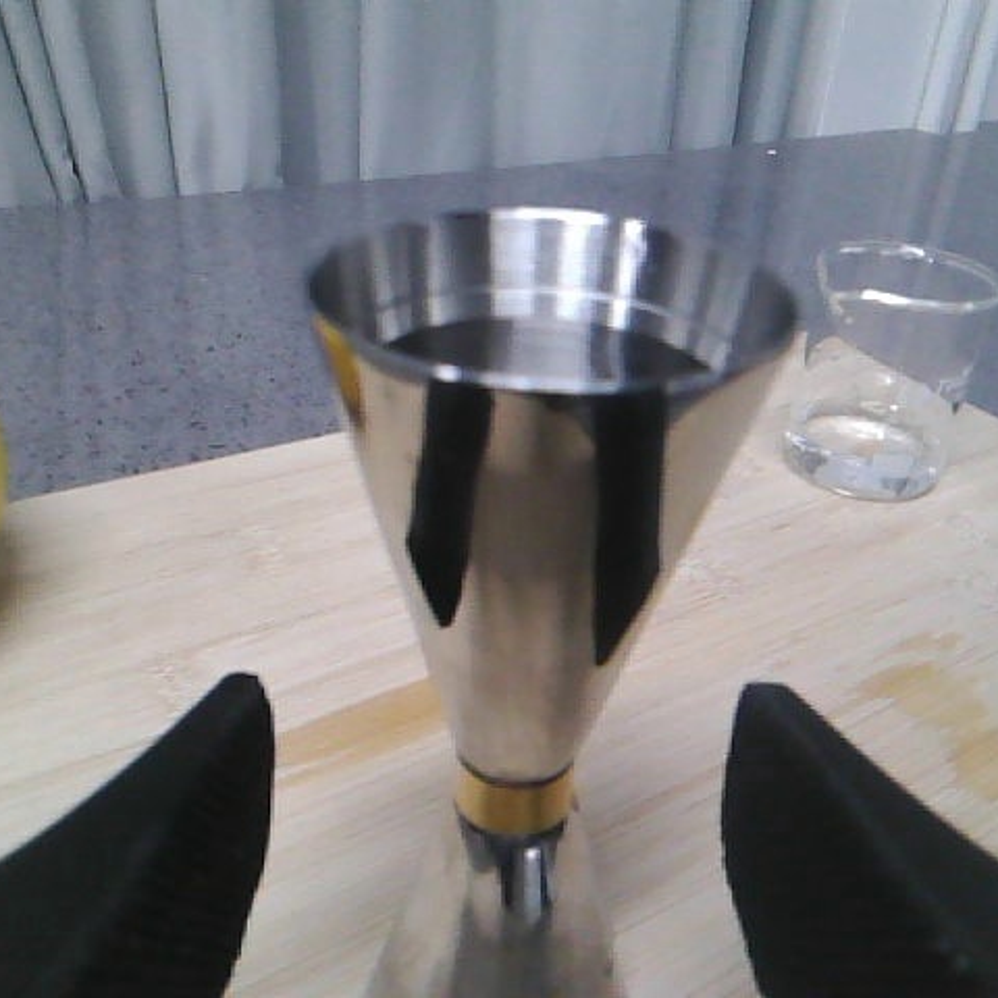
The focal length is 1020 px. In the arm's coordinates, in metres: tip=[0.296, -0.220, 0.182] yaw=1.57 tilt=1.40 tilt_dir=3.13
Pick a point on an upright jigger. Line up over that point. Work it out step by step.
Upright jigger: at (539, 564)
Where the gripper would land: (500, 783)
Gap right in the image ~ 0.000 m
Gap up in the image ~ -0.015 m, after correcting for the viewing angle (in raw pixels, the point is above the landing spot)
Image right, in the arm's axes = (cos(yaw), sin(yaw)) = (cos(1.57), sin(1.57)) = (0.001, 1.000)
Image up, in the arm's axes = (-sin(yaw), cos(yaw)) = (-1.000, 0.001)
Move = gap right * image right + gap up * image up = 0.000 * (0.001, 1.000) + (-0.015) * (-1.000, 0.001) = (0.015, 0.000) m
Goal = tip + move = (0.296, -0.220) + (0.015, 0.000) = (0.311, -0.220) m
Length of the move = sqrt(0.015**2 + 0.000**2) = 0.015 m
Lined up to begin with (within 0.02 m)? 0.015 < 0.02, so yes
